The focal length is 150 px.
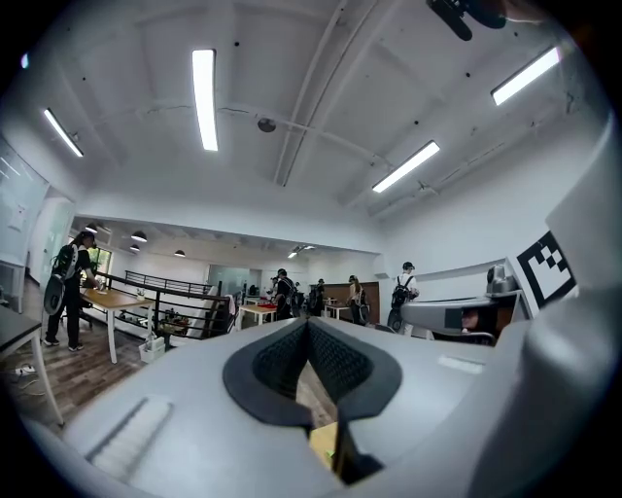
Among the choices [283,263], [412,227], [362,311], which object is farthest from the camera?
[283,263]

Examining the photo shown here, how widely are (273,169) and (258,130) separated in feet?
3.184

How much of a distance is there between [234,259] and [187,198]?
3696 mm

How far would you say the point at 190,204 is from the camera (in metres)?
2.411

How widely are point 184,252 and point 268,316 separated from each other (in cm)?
438.6

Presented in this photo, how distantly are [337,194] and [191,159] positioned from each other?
3639 millimetres

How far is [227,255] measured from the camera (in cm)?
564.6

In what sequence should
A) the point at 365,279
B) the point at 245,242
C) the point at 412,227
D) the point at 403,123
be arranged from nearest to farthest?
the point at 403,123 < the point at 412,227 < the point at 365,279 < the point at 245,242

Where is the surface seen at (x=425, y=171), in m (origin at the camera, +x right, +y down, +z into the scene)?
(2.501, -1.607, 2.436)

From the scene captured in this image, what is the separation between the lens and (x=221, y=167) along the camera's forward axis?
9.236 feet

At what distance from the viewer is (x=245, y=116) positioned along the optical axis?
71.12 inches

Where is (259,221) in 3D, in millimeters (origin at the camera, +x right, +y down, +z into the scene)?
(-985, -523, 2895)

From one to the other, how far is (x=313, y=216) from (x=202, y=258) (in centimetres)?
499.2

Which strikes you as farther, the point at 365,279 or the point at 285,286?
the point at 365,279

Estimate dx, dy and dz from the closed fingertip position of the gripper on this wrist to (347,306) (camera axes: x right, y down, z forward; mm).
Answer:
(1202, 1800, 4130)

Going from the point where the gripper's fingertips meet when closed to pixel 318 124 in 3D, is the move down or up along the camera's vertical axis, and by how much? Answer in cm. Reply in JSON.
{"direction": "up", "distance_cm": 189.8}

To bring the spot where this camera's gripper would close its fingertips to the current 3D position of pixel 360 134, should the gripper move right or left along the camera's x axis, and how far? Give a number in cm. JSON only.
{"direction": "right", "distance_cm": 87.6}

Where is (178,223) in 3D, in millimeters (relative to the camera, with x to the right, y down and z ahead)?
(-2477, -450, 2244)

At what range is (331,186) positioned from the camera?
341.3 cm

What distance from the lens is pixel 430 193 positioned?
9.284ft

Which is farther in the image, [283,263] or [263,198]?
[283,263]

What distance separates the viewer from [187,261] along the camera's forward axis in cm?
535.1

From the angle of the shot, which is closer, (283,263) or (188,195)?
(188,195)

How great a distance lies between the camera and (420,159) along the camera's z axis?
160.1cm

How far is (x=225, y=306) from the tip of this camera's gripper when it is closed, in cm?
281.9

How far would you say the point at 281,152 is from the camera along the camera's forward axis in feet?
7.809

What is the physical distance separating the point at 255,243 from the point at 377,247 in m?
4.366
